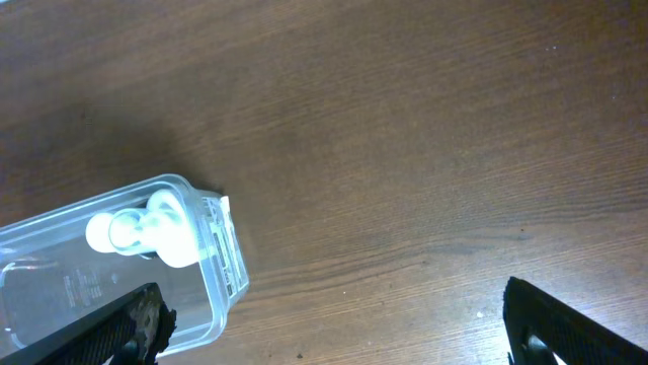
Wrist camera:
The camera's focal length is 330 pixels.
whats the distance gripper tips -> the container at (64, 279)
40.5cm.
